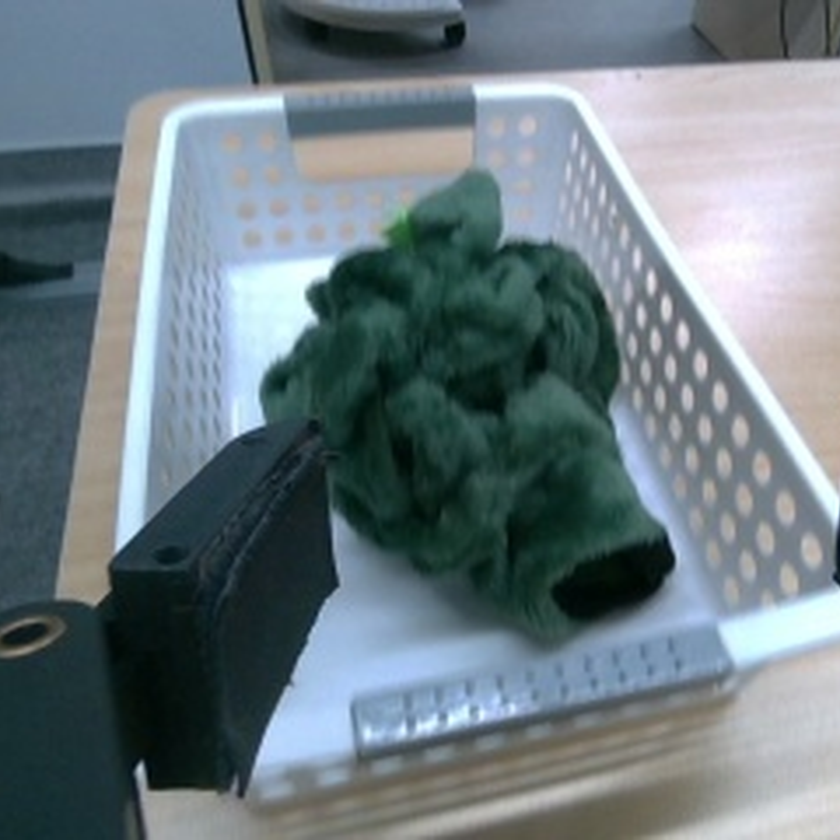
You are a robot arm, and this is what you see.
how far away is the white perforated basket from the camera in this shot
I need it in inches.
about 13 inches
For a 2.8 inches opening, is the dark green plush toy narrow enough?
no
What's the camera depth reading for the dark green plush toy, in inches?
about 8 inches
